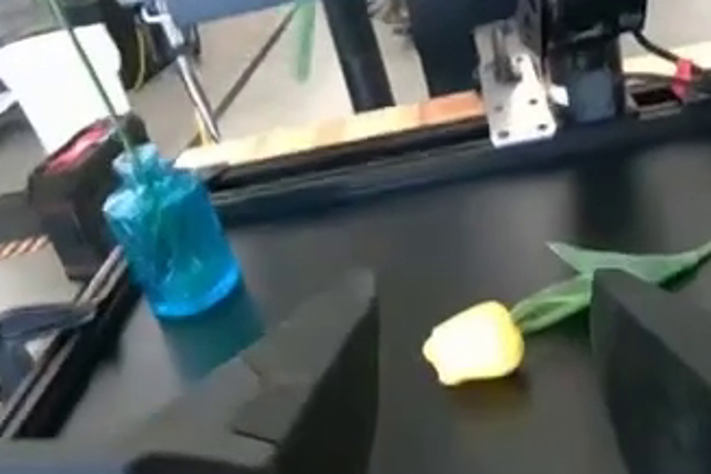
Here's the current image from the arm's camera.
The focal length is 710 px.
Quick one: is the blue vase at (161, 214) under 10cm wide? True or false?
true
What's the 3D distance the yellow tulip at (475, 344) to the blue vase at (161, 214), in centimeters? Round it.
approx. 22cm
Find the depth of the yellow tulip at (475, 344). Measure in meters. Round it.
approx. 0.35m
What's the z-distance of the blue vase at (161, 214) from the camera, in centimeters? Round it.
approx. 44cm
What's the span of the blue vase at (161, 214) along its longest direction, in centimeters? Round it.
approx. 11cm
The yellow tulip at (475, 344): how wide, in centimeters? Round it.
approx. 5cm
